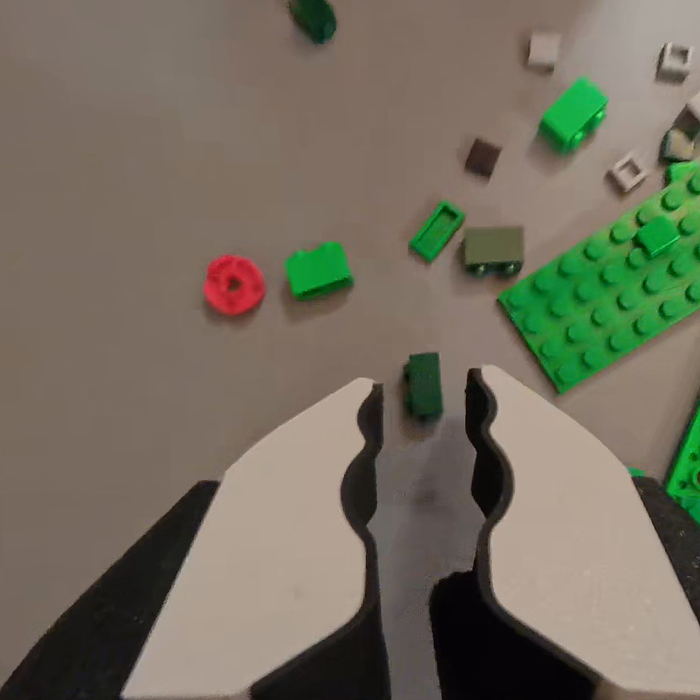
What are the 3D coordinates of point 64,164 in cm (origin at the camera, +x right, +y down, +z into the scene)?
(-7.8, -5.0, 18.4)

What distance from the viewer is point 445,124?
16.7cm

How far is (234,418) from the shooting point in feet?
0.533

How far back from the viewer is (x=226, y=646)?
6.7cm

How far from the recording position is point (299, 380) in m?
0.161

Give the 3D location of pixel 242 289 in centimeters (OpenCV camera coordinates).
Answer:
(-2.7, -1.4, 16.4)

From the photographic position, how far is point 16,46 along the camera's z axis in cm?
19.3

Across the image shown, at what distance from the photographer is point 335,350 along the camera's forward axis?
16.1 cm

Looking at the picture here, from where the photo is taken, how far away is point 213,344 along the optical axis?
0.549 feet

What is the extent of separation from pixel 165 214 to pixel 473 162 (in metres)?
0.088

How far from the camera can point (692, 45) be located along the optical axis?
158 millimetres

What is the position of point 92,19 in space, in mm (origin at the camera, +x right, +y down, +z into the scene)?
(-71, -91, 191)

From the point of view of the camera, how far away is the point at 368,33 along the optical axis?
0.176m
